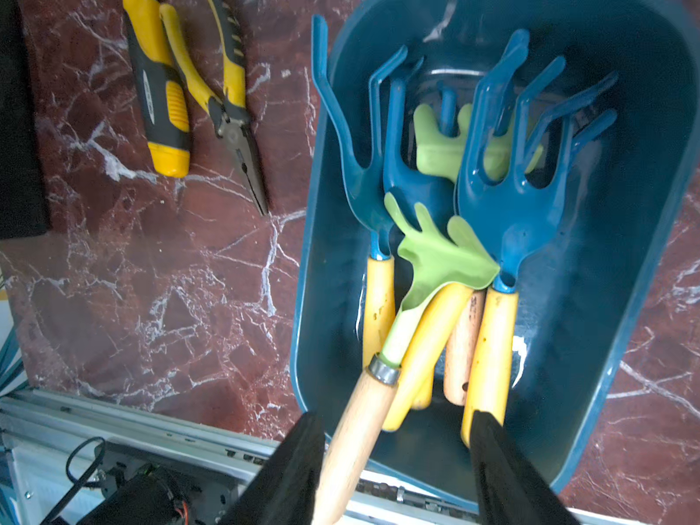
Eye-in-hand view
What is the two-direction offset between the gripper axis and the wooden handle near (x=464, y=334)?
Go 45 mm right and 39 mm down.
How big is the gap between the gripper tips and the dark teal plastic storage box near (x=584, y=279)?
Close to 142 mm.
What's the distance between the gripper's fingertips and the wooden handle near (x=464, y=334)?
Around 107 mm, I'd say.
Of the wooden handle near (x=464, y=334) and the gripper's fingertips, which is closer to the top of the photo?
The wooden handle near (x=464, y=334) is nearer the top of the photo than the gripper's fingertips.
